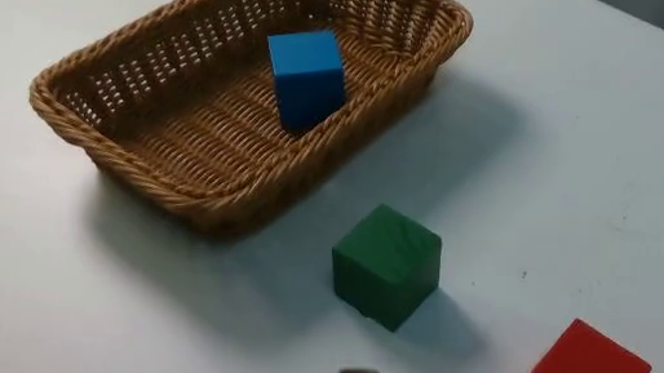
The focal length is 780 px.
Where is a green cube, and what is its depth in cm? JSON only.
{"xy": [385, 261], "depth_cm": 47.4}
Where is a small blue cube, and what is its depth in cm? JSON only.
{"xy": [308, 70], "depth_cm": 57.0}
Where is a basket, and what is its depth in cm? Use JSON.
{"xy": [168, 102], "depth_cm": 62.2}
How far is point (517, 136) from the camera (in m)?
0.63
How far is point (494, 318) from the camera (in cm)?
51.1
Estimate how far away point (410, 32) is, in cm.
66.3
